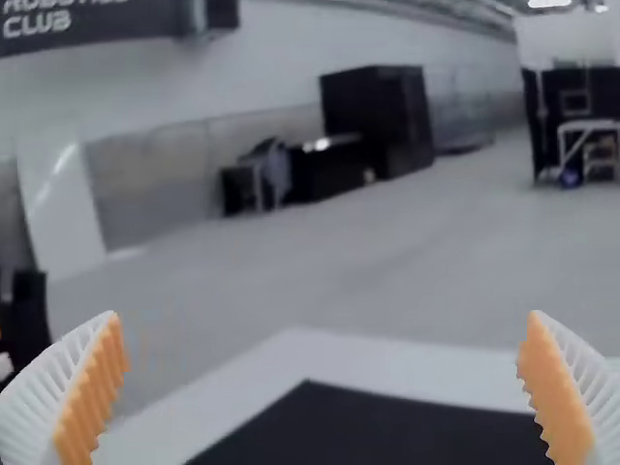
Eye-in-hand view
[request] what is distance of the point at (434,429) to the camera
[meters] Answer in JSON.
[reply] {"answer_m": 0.881}
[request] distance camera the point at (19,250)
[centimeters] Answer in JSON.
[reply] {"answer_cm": 244.1}
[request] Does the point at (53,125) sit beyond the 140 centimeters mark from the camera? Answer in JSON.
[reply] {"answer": true}
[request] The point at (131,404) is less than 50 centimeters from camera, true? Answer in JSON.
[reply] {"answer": false}
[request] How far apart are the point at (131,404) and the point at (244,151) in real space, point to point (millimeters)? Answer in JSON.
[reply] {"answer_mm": 2683}
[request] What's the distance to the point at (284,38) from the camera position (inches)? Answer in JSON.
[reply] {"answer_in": 146.4}
